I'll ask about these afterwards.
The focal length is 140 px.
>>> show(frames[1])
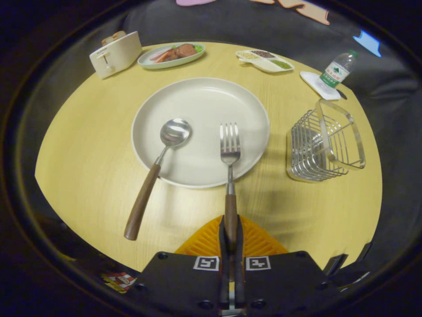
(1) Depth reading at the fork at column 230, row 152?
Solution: 18.6 centimeters
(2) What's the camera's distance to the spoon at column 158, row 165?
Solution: 16.7 centimeters
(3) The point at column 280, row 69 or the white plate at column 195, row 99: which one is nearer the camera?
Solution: the white plate at column 195, row 99
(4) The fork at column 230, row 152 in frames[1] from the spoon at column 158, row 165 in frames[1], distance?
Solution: 9.2 centimeters
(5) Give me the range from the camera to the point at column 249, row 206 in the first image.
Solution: 18.9 centimeters
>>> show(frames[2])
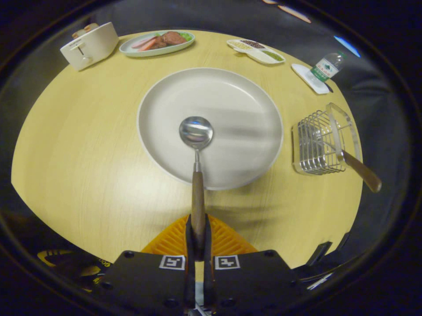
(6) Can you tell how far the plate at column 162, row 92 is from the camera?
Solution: 19.8 centimeters
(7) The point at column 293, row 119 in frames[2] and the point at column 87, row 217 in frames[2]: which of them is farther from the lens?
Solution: the point at column 293, row 119 in frames[2]
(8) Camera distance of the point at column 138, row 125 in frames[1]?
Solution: 20.5 centimeters
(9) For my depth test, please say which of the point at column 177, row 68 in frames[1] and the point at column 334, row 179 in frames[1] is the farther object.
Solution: the point at column 177, row 68 in frames[1]
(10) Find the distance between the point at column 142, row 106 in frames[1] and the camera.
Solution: 20.9 centimeters
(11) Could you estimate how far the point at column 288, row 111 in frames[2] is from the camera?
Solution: 25.7 centimeters
